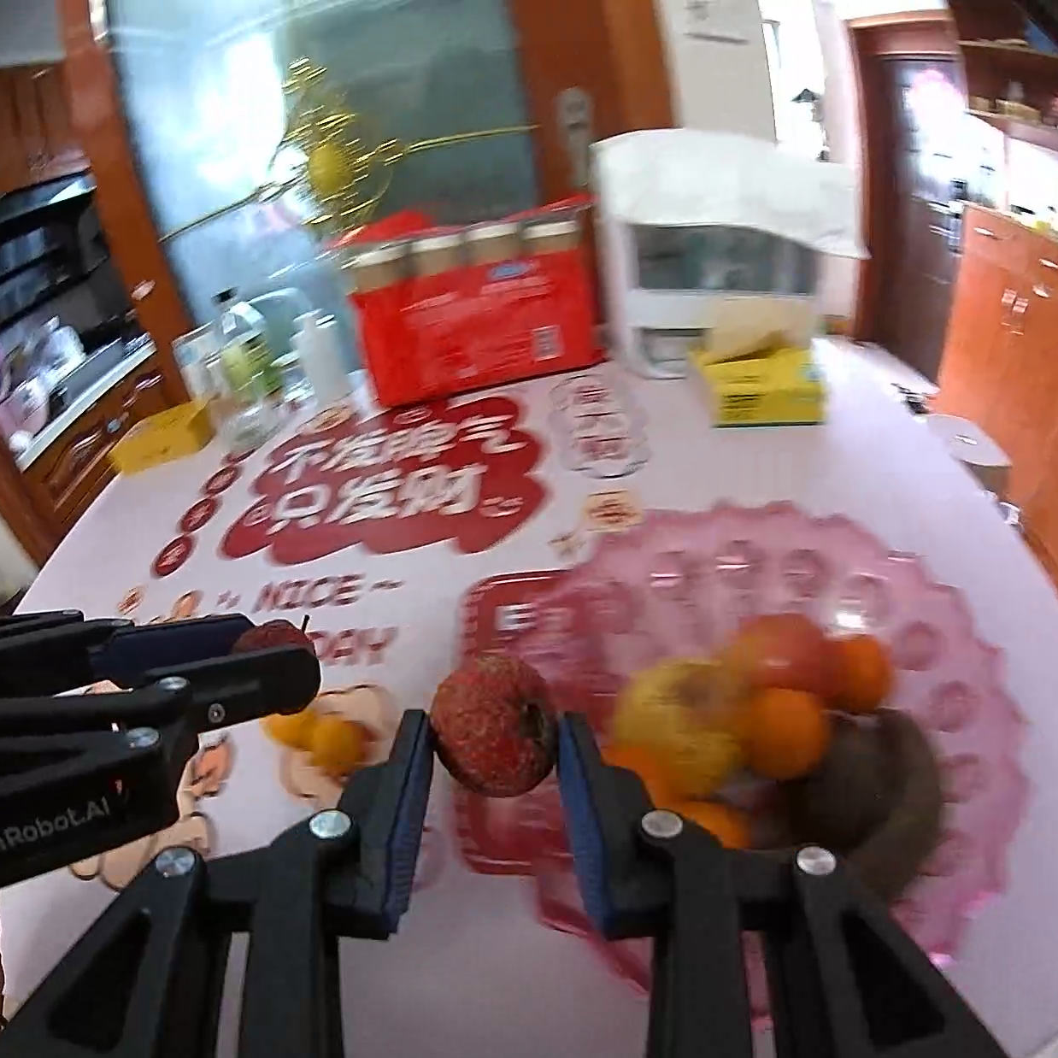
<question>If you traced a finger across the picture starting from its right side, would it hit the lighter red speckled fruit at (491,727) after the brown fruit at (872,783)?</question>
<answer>yes</answer>
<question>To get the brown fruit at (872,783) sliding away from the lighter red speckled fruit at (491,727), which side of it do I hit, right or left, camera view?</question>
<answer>left</answer>
